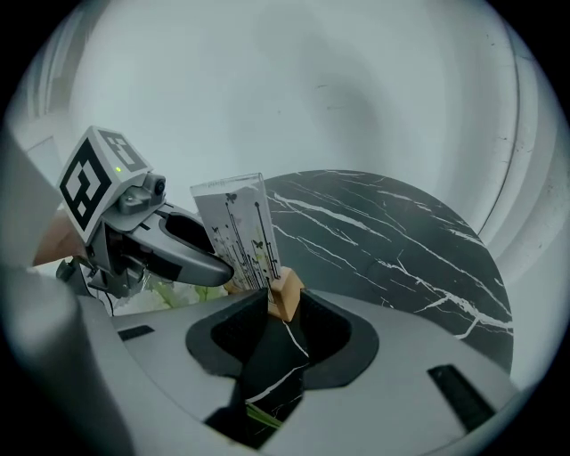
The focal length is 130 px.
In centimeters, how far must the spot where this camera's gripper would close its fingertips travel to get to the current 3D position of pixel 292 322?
5.5

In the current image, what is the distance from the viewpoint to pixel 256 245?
11.4 centimetres

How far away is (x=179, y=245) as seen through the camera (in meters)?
0.10

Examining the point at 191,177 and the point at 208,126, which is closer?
the point at 208,126

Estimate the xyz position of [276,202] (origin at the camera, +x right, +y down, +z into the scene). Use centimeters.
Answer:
(-2.3, -6.2, 34.6)

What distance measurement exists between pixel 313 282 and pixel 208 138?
0.62 meters

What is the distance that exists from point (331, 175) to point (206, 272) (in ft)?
1.36

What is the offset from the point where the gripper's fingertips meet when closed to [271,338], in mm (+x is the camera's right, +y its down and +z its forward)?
(-8, 65, 10)

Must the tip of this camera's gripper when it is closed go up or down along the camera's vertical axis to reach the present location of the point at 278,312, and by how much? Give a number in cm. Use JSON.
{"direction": "down", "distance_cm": 3.7}

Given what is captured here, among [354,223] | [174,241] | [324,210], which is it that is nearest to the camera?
[174,241]

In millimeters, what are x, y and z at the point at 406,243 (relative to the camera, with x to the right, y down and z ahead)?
(176, 25, 156)

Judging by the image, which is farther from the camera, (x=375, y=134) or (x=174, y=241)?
(x=375, y=134)

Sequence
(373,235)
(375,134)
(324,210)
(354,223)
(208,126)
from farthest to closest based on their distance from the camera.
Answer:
(208,126), (375,134), (324,210), (354,223), (373,235)

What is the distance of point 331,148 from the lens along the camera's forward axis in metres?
0.42

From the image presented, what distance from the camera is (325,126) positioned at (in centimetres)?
37.6

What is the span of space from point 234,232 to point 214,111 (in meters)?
0.56

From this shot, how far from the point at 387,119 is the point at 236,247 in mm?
567

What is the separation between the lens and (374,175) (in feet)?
1.11

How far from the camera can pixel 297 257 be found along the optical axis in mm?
194

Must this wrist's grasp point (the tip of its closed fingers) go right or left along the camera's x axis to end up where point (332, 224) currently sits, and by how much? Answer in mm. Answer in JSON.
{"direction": "right", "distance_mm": 90}

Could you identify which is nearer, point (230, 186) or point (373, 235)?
point (230, 186)

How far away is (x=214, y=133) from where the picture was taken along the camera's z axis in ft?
1.43

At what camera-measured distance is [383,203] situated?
0.24m

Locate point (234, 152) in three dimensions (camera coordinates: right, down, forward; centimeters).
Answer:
(-20.3, -29.4, 48.1)

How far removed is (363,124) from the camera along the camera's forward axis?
1.123ft

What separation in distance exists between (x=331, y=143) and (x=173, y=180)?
2.507 feet

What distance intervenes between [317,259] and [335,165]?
0.40 m
